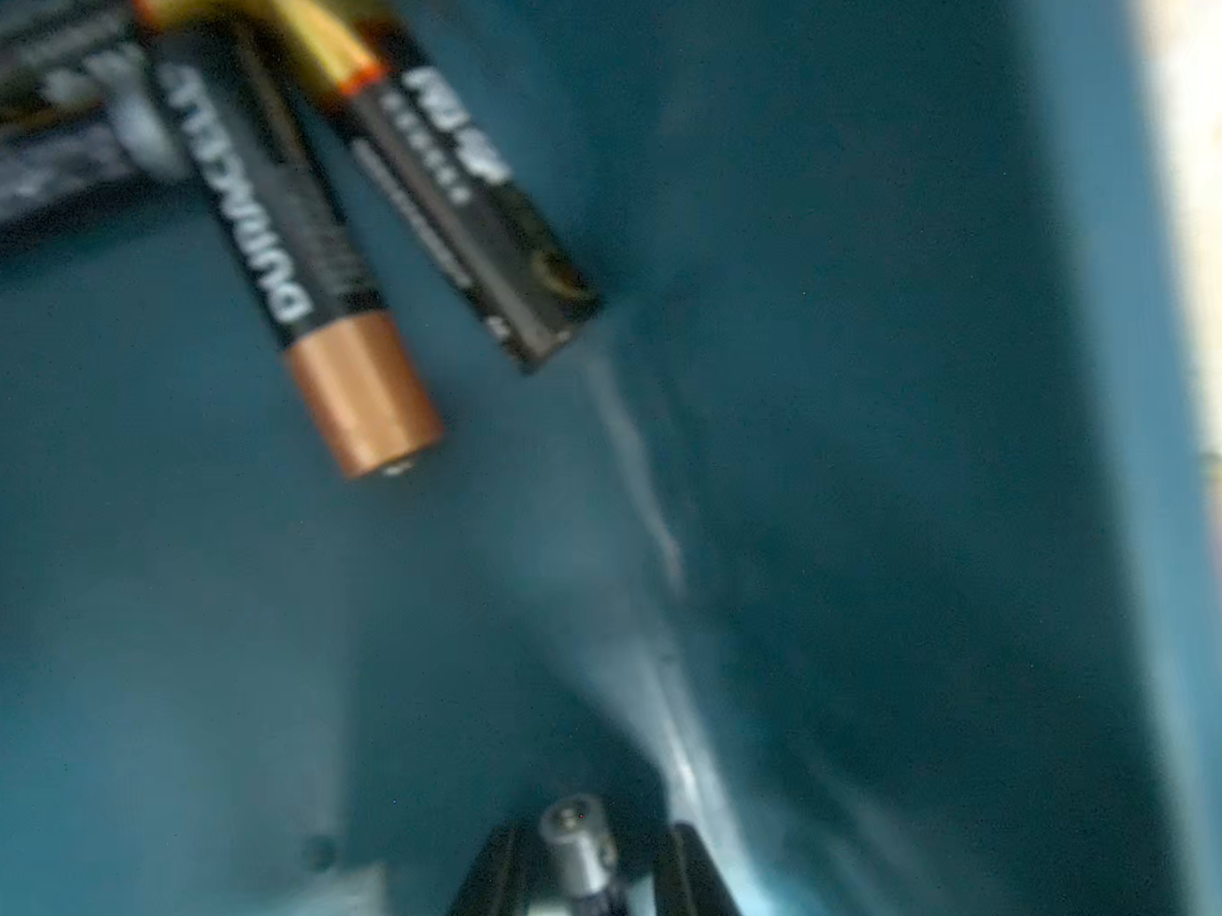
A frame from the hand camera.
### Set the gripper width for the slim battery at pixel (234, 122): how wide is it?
1.2cm

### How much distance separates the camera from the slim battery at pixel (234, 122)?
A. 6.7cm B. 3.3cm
A. 6.7cm

